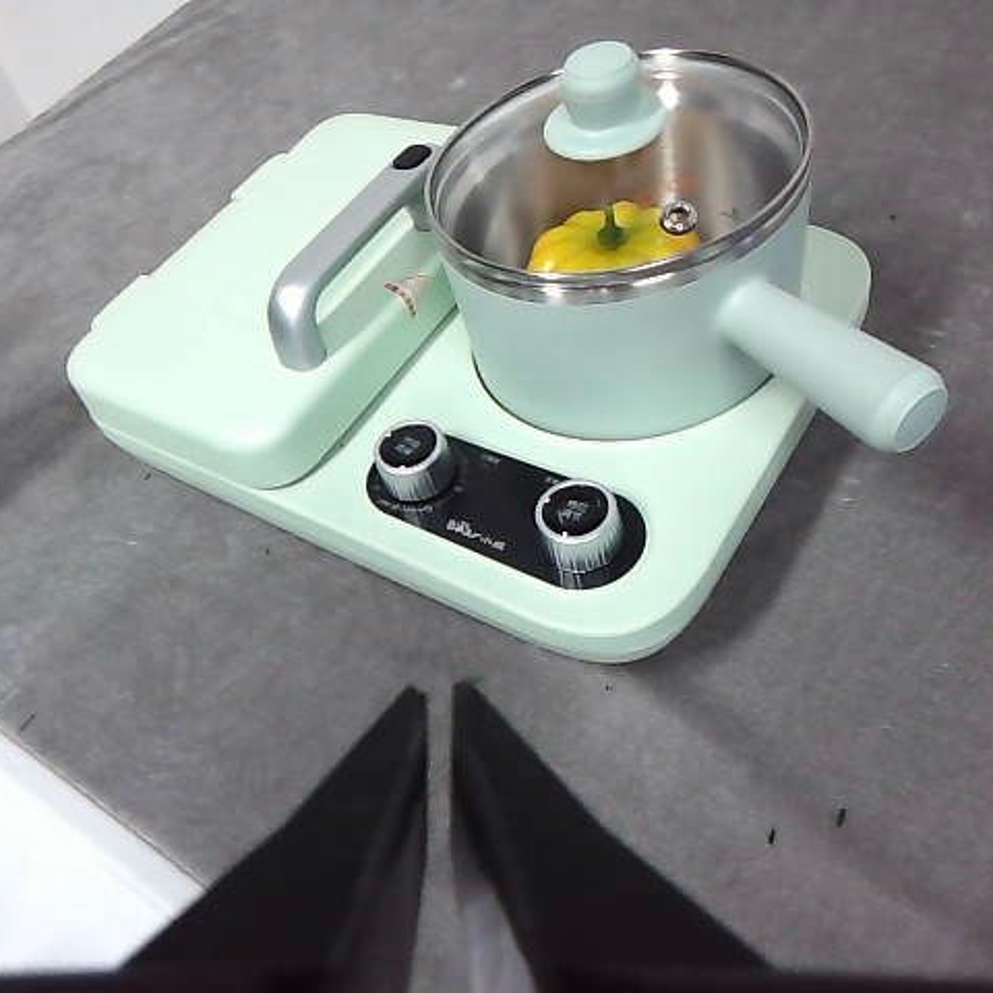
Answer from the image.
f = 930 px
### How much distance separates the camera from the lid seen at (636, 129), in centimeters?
36.1 centimeters.

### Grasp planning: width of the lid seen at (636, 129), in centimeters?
9.7 centimeters.

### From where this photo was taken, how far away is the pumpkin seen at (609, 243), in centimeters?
39.8 centimeters.

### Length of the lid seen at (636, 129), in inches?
6.0 inches.

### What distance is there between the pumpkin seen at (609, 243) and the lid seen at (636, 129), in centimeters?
5.0 centimeters.

